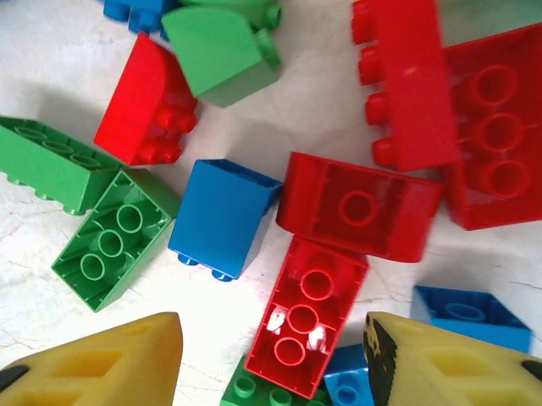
Forward distance along the approach axis, fingertips to the red lego at x=149, y=114?
a: 12 cm b: 23 cm c: 6 cm
c
How far apart are the jaw tips and the blue lego at x=223, y=222?
a: 5 cm b: 10 cm
a
Relative to my gripper, is the red lego at x=149, y=114 on the left or the right?
a: left b: right
a
From the hand camera, give the red lego at x=149, y=114's vertical offset from the gripper centerline.
a: down by 5 cm b: up by 5 cm
b
